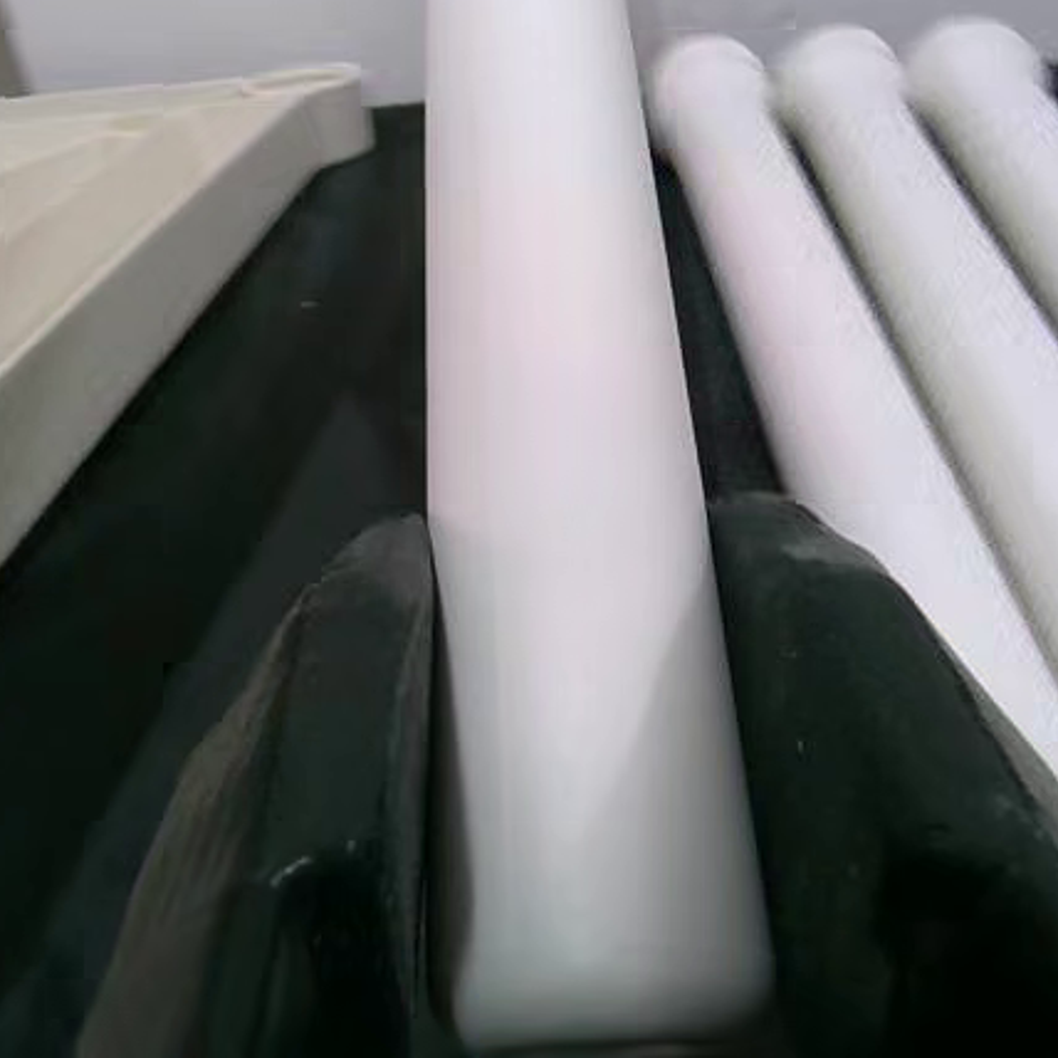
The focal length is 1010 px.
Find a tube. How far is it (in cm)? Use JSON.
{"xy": [596, 908], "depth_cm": 6.9}
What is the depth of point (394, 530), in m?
0.089
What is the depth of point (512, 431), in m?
0.093
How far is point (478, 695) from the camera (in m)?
0.080
